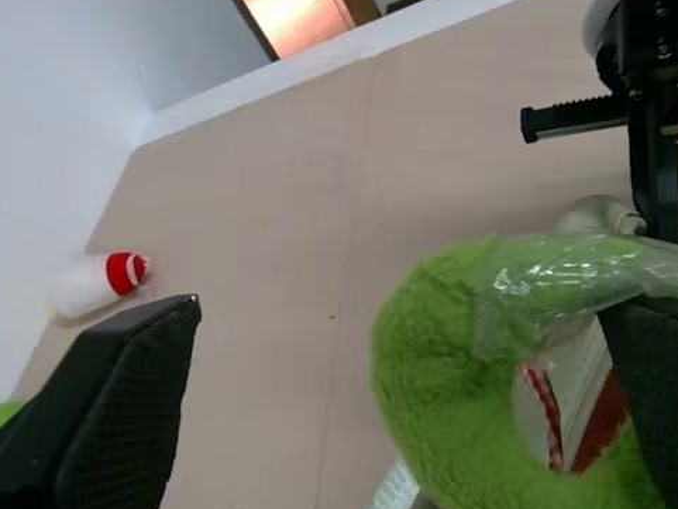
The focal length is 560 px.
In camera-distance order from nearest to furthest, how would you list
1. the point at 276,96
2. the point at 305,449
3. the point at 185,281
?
the point at 305,449 < the point at 185,281 < the point at 276,96

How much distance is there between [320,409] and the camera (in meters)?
0.375

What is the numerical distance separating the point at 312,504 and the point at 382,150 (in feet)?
1.066

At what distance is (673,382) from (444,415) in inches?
1.55

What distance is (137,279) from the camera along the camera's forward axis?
0.549 m

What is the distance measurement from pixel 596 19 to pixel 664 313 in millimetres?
165

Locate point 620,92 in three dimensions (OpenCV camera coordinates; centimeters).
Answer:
(11.4, -6.6, 22.6)

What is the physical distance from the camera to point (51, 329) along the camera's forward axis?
2.033 ft

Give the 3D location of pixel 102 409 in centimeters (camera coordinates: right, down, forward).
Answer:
(-2.7, 1.8, 6.4)

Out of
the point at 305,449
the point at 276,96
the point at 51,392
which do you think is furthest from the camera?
the point at 276,96

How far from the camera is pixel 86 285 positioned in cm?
54.5

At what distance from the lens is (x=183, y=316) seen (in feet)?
0.323

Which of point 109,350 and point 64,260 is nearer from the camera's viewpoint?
point 109,350

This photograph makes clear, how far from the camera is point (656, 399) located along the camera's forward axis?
82mm

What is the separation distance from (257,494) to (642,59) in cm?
31.9

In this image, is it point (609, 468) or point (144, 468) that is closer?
point (144, 468)

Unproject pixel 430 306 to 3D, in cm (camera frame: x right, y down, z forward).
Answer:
(1.6, 0.9, 10.0)

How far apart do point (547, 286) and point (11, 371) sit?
637mm

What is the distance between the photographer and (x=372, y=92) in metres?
0.612

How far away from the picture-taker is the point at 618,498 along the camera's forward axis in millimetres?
94

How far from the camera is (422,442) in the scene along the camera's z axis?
0.348 feet

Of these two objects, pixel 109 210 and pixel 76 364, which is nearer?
pixel 76 364

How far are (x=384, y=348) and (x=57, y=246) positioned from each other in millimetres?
671
